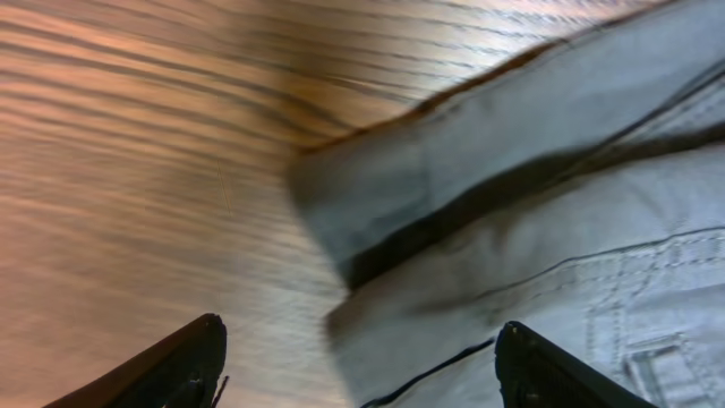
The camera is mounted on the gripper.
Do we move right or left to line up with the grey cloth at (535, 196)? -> right
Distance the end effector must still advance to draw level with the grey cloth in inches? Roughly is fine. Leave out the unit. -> 2
